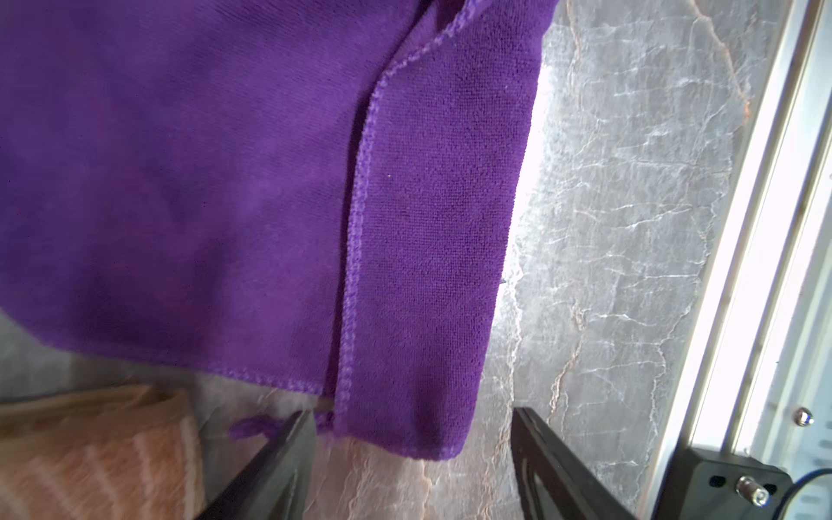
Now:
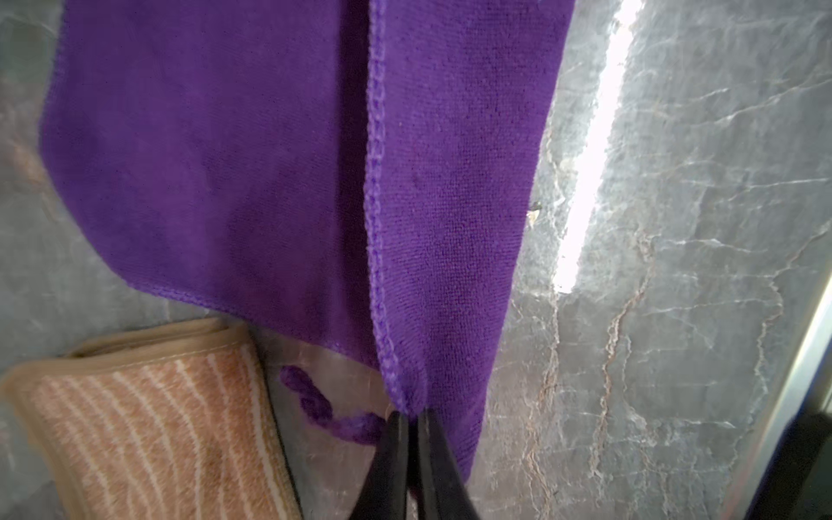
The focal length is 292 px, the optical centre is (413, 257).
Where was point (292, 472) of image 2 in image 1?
out of view
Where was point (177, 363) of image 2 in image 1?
[87, 449]
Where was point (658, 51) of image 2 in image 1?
[591, 170]
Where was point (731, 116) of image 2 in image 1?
[635, 224]
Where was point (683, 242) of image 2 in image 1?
[605, 316]
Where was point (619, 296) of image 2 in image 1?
[560, 359]
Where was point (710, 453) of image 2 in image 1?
[621, 489]
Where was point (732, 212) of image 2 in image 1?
[635, 294]
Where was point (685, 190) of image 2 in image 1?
[607, 276]
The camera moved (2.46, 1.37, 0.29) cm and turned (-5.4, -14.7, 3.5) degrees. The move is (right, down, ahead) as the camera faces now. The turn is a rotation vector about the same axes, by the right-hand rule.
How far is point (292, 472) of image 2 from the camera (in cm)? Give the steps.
Same point in image 1: out of view, so can't triangulate
Estimated depth ≈ 16.2 cm
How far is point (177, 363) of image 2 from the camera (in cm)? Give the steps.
Same point in image 1: (87, 449)
Lens distortion: small, but non-square pixels can throw off triangulation
Estimated depth ≈ 12.9 cm
